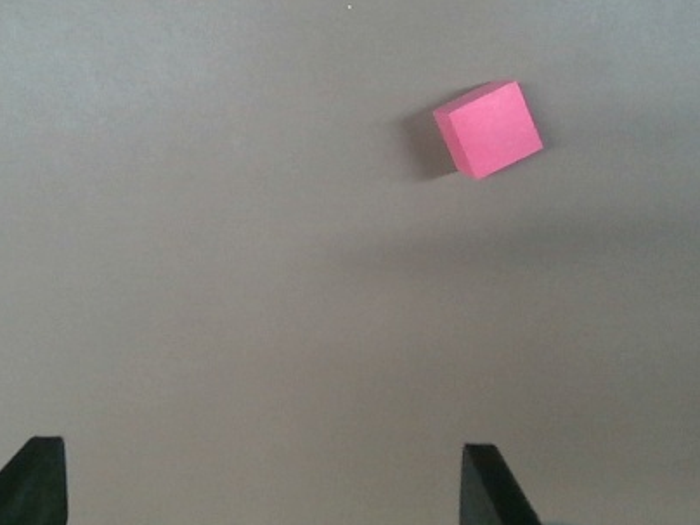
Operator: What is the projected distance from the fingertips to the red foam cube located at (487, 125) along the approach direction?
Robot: 0.377 meters
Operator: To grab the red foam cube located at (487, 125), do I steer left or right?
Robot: right
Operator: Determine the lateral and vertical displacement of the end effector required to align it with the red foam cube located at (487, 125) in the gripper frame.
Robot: right by 0.152 meters / up by 0.110 meters
